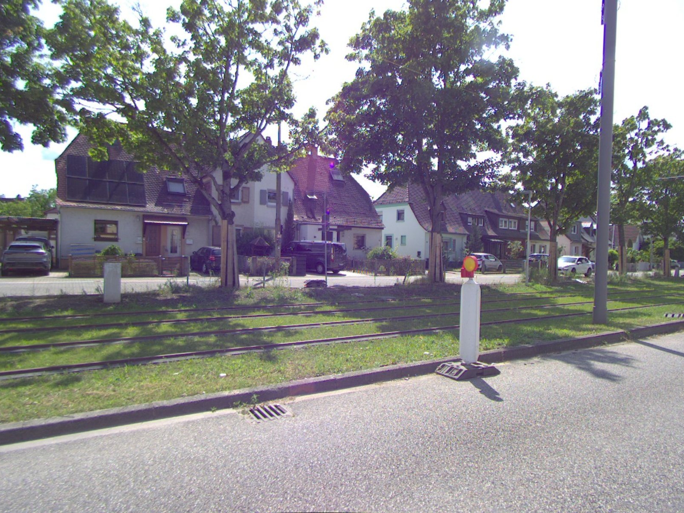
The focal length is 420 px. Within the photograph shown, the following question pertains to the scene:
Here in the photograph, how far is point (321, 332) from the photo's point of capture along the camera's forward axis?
8005 mm

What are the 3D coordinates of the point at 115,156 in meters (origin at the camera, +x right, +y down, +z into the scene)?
(-14.64, -6.21, 26.55)

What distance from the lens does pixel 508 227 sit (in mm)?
48903

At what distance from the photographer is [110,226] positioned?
93.5 feet

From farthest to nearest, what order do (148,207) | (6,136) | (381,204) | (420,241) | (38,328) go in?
(381,204) > (420,241) > (148,207) > (6,136) > (38,328)

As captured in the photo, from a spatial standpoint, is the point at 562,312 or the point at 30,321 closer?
the point at 30,321

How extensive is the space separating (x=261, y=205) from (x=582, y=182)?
20781mm

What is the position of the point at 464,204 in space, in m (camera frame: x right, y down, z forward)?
(13.28, -5.43, 46.61)

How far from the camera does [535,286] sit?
20424 millimetres

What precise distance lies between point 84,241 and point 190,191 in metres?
7.48

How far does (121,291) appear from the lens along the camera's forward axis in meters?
12.0

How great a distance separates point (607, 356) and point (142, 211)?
2504 cm

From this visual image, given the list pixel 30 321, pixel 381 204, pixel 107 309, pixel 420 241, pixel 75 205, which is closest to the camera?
pixel 30 321

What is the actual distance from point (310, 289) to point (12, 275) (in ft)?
42.7

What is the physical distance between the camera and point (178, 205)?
26.6 m

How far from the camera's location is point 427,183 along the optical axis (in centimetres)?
2047

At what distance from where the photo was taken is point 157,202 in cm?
2598

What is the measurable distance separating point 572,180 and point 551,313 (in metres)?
17.6

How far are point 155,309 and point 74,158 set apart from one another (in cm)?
2016

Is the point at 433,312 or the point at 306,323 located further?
the point at 433,312

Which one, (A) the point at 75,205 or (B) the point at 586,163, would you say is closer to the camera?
(A) the point at 75,205

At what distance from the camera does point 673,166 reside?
3525cm

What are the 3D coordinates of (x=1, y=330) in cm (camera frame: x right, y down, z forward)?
(-601, 125, 716)
